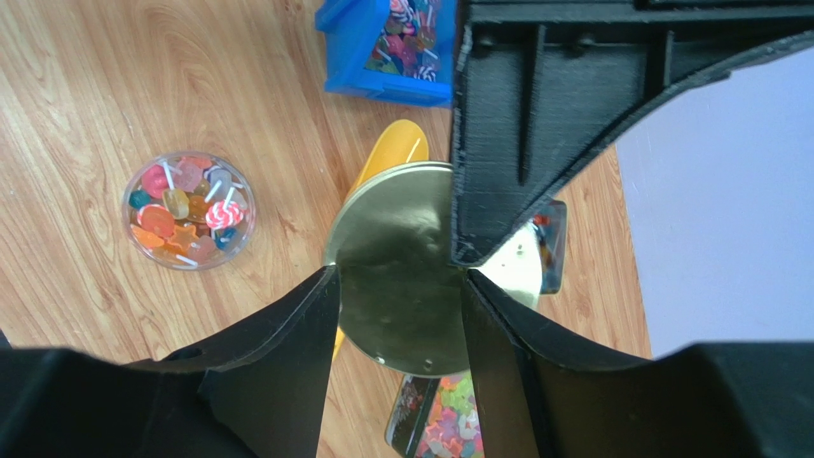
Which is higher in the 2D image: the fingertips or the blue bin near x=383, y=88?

In the 2D image, the blue bin near x=383, y=88 appears higher than the fingertips.

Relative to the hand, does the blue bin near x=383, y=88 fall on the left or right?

Going by the photo, left.

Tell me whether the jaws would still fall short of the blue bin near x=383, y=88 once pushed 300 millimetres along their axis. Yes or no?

No

